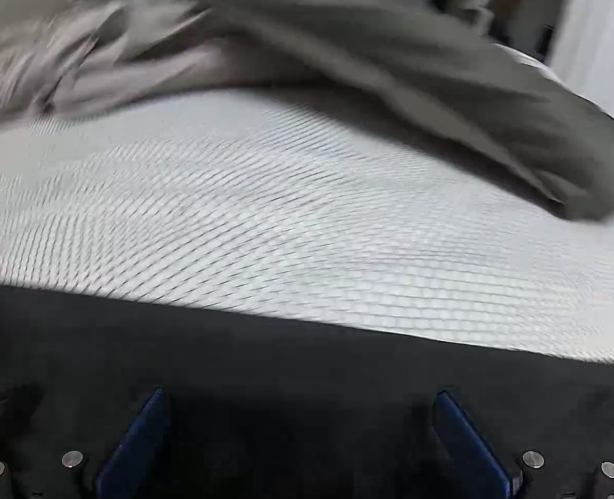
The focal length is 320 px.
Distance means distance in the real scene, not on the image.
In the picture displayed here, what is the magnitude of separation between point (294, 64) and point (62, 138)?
354 millimetres

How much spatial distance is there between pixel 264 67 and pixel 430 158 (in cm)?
28.2

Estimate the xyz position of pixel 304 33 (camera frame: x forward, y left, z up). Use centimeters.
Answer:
(31.9, 0.1, 26.4)

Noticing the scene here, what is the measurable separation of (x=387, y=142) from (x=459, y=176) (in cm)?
9.0

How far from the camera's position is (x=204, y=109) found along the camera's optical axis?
0.378 meters

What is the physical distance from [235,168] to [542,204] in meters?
0.363

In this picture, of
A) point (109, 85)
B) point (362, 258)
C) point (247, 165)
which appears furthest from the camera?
point (109, 85)

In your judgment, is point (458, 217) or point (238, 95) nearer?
point (458, 217)

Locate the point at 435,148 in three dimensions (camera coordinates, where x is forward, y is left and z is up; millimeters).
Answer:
(358, -158, 130)

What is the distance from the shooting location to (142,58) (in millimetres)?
390

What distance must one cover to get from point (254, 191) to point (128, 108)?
327mm

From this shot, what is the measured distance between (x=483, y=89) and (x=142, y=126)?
1.296ft

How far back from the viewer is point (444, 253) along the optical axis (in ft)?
0.711

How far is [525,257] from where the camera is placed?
0.236m

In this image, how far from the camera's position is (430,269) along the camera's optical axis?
7.82 inches

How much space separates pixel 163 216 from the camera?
210 mm

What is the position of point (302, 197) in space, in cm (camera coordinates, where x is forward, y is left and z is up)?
(24.1, 0.4, 4.0)

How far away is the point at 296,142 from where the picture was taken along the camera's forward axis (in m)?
0.316

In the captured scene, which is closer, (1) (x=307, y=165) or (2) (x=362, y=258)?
(2) (x=362, y=258)

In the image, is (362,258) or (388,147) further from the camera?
(388,147)

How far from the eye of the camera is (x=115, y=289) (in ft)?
0.528

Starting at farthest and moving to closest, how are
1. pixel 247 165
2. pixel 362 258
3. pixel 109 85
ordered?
pixel 109 85
pixel 247 165
pixel 362 258

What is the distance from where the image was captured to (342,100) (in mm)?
436
